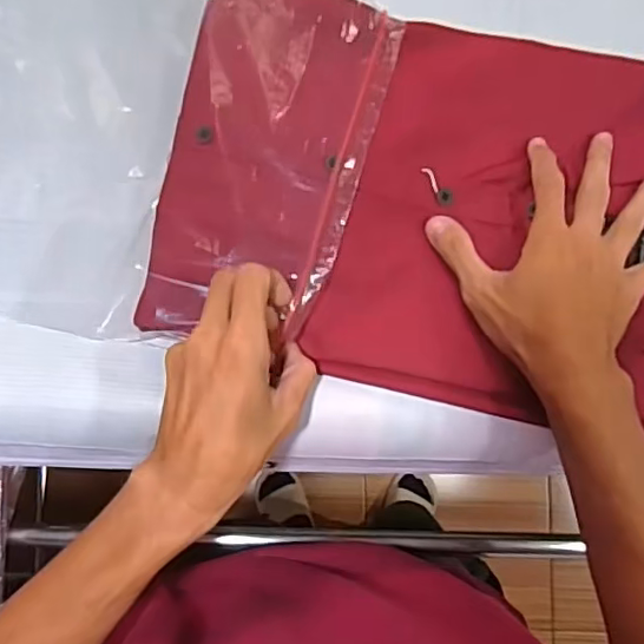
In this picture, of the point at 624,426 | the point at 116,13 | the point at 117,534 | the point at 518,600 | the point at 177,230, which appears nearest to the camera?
the point at 117,534

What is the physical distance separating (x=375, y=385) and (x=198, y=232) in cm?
15.8

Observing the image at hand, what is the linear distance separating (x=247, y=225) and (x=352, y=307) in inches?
3.55

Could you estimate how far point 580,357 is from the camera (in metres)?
0.42

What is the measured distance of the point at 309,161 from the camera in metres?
0.46

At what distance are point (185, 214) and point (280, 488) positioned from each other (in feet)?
3.35

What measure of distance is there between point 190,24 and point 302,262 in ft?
0.68

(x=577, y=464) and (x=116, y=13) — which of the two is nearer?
(x=577, y=464)

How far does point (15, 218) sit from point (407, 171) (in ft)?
0.93

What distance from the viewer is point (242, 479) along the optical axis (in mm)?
377

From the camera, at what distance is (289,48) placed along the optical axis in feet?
1.56

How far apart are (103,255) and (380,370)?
21.3 centimetres

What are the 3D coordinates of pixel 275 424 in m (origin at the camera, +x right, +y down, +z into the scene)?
(-0.029, 0.062, 0.398)

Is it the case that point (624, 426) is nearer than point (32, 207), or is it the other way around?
point (624, 426)

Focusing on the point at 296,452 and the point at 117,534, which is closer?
the point at 117,534

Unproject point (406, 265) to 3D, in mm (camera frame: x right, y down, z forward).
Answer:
(57, -37, 472)

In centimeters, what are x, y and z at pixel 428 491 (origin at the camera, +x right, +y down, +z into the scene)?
(22.4, 36.1, 140.7)

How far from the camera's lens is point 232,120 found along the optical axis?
1.506 feet

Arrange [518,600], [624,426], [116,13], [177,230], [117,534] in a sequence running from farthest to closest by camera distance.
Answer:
[518,600]
[116,13]
[177,230]
[624,426]
[117,534]

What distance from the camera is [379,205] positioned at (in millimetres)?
474

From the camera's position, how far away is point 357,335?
464 mm

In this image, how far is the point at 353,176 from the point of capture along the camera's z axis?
0.46 meters

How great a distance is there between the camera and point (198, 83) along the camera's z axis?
47.3 cm
